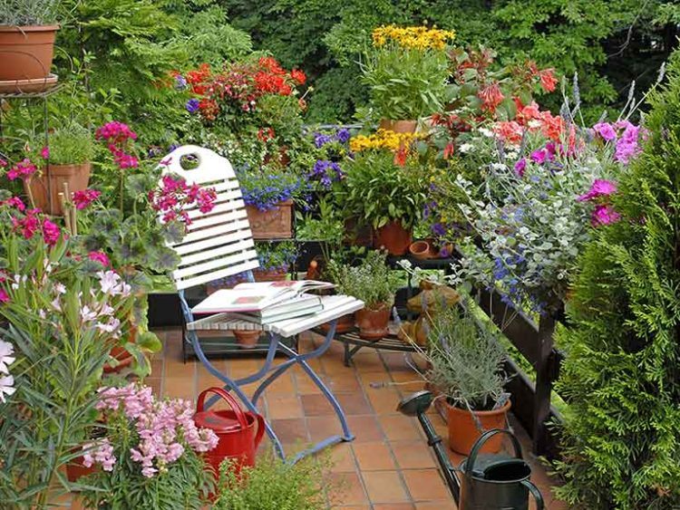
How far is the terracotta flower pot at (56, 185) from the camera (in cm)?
360.7
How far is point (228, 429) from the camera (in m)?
3.117
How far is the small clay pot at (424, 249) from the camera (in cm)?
466.8
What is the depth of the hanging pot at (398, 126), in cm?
512.5
